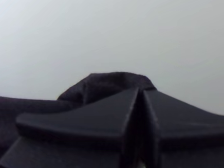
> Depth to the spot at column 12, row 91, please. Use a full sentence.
Seen from the camera, the spot at column 12, row 91 lies at a depth of 0.552 metres.
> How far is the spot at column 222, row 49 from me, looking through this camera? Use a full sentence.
The depth of the spot at column 222, row 49 is 0.552 metres.
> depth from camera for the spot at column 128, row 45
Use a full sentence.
The camera is separated from the spot at column 128, row 45 by 0.539 metres.
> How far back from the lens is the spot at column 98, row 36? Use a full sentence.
The spot at column 98, row 36 is at a depth of 0.531 metres.
